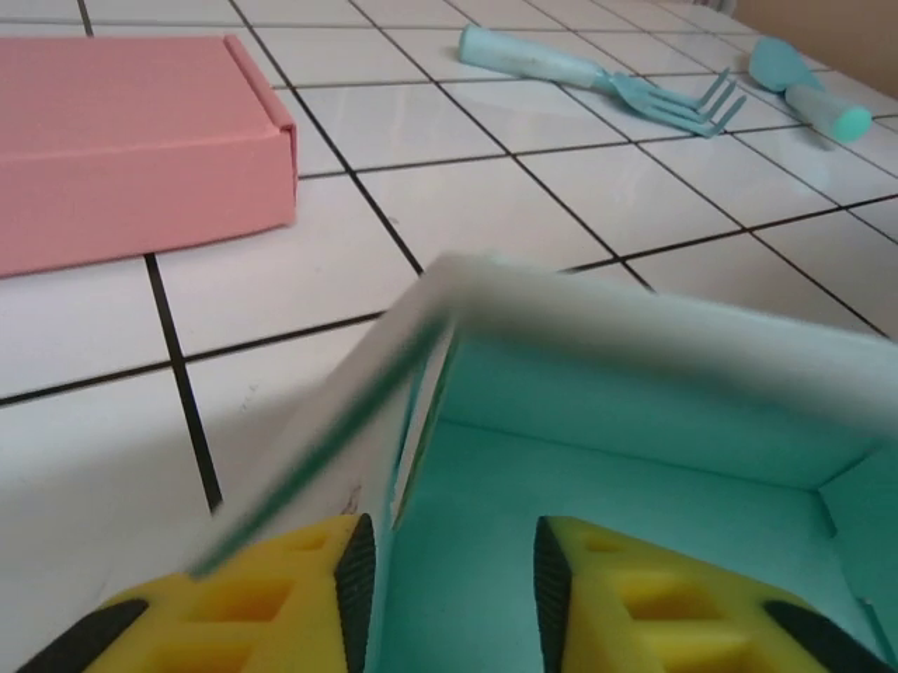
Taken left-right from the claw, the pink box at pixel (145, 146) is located 4.2 inches left.
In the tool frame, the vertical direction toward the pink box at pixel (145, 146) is up.
